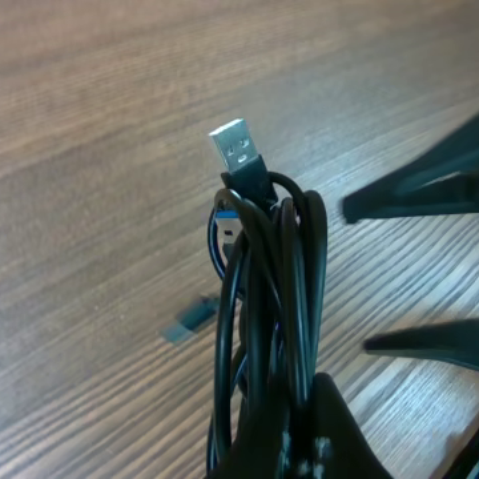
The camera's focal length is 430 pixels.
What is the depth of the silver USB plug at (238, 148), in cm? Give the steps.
True size ≈ 1.3 cm
Edges: (225, 124), (246, 164)
Apparent size = sqrt((246 - 225)^2 + (164 - 124)^2) = 45 px
Distance from the camera = focal length * true size / apparent size = 430 * 1.3 / 45 = 12.4 cm
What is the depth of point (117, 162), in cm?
26.8
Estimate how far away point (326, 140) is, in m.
0.35
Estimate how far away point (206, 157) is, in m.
0.30
